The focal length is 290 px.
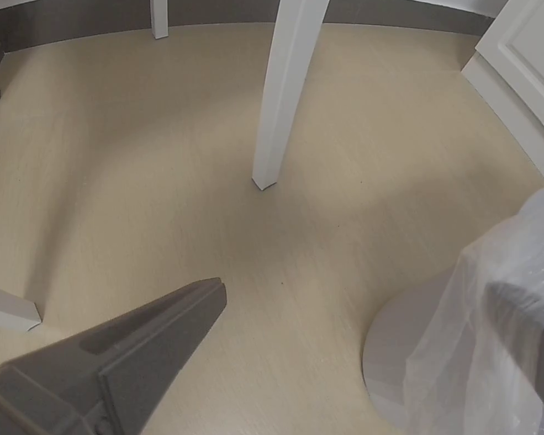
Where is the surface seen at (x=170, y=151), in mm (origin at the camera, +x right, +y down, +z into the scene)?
(-144, -86, 394)

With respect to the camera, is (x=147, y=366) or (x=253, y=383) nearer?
(x=147, y=366)

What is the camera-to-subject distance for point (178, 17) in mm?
481

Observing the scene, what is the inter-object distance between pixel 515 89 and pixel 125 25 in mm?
863

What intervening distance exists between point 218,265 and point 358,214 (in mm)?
197

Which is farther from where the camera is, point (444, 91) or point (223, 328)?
point (444, 91)

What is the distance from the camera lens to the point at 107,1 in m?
0.409

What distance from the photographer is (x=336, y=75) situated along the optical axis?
50.4cm

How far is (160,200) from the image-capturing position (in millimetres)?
366

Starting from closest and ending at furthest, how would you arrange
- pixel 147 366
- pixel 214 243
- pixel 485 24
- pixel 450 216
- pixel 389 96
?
pixel 147 366 → pixel 214 243 → pixel 450 216 → pixel 389 96 → pixel 485 24

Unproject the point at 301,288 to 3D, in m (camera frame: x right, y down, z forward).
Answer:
(0.033, 0.085, 0.346)

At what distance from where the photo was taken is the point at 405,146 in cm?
45.3

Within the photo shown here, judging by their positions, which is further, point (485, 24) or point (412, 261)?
point (485, 24)

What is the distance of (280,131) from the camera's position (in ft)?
0.922

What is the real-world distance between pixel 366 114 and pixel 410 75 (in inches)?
8.43

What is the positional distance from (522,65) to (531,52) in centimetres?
3.9

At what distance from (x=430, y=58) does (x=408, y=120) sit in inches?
11.87

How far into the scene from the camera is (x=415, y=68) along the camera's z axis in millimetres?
562

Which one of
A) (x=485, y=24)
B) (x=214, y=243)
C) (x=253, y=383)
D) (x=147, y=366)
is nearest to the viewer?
(x=147, y=366)

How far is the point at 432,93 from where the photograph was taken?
0.529 m

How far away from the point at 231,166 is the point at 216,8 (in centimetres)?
35.7

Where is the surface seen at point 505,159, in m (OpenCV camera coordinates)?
(0.501, -0.105, 0.476)

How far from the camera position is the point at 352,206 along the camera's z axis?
39.5 centimetres
